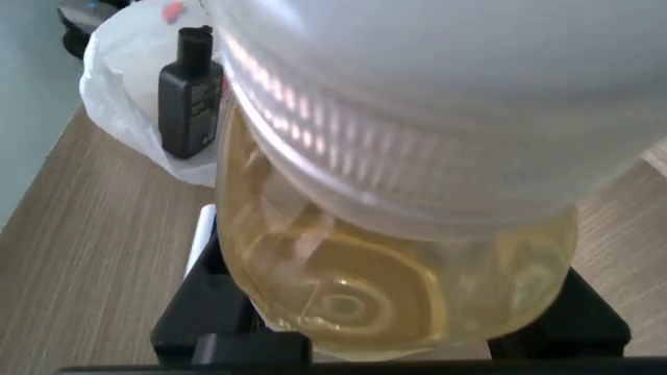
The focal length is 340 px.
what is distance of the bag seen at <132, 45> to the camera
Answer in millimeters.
369

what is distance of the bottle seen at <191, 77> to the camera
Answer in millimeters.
332

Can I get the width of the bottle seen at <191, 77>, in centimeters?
6.0

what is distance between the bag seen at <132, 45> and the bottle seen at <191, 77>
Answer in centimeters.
10.1

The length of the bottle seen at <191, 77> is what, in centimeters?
13.2

